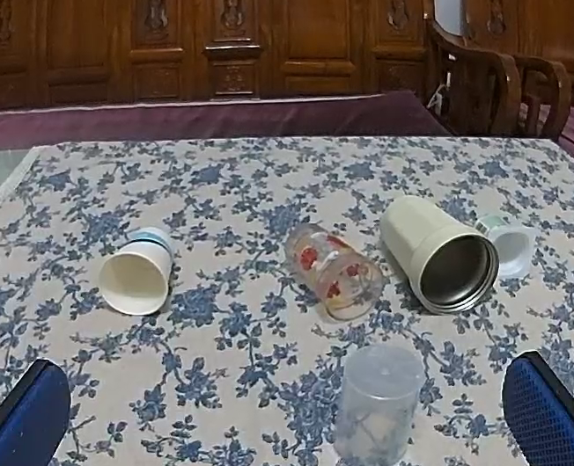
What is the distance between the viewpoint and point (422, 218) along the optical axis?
0.55 metres

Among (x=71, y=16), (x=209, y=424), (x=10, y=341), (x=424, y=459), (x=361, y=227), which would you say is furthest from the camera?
(x=71, y=16)

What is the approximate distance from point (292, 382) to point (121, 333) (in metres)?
0.17

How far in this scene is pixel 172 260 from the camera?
55.3 centimetres

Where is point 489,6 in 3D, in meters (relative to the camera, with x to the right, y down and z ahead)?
(0.636, -0.703, 1.501)

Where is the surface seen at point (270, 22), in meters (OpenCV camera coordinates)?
(-0.047, -0.609, 1.483)

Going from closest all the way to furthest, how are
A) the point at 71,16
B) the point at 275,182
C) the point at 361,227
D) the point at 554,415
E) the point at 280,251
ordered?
the point at 554,415 < the point at 280,251 < the point at 361,227 < the point at 275,182 < the point at 71,16

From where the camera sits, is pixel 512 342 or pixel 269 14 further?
pixel 269 14

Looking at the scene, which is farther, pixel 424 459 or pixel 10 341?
pixel 10 341

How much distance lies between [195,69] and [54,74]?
44.1 cm

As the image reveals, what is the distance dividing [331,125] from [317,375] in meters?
0.95

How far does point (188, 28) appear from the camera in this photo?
1.47 meters

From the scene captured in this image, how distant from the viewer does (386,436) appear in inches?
13.92

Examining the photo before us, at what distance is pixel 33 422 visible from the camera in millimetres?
95

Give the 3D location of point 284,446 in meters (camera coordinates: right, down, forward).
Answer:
(-0.002, 0.165, 0.394)

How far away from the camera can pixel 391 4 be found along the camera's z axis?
1.48 meters

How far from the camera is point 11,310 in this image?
0.52m

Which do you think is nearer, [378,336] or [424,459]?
[424,459]

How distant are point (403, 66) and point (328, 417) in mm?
1323

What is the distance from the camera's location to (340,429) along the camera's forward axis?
36.9 cm

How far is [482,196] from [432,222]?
27.1 centimetres

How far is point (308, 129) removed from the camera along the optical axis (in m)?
1.29

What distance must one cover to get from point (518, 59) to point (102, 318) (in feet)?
3.45
